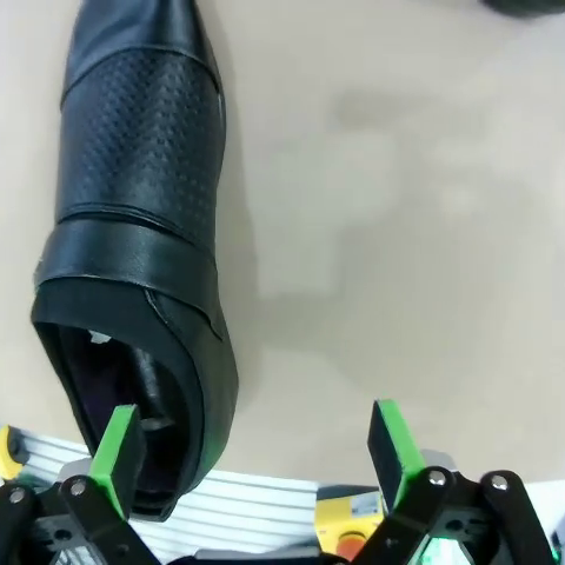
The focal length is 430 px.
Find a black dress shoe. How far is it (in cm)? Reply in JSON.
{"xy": [128, 320], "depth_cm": 14.5}
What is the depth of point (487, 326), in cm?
21.5
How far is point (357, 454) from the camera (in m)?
0.261
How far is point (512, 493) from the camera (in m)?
0.083
